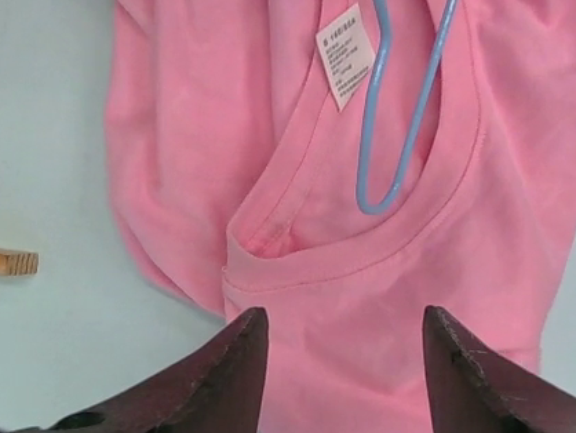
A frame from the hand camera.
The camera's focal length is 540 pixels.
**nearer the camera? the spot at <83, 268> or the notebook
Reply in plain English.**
This image doesn't seem to have a notebook in it.

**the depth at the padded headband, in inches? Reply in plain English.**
I don't see any padded headband in this image.

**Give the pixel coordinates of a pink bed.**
I don't see the pink bed anywhere in the frame.

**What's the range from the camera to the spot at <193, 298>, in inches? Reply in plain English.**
The spot at <193, 298> lies at roughly 10.6 inches from the camera.

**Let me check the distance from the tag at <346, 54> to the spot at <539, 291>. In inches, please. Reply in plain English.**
The Euclidean distance from the tag at <346, 54> to the spot at <539, 291> measures 5.6 inches.

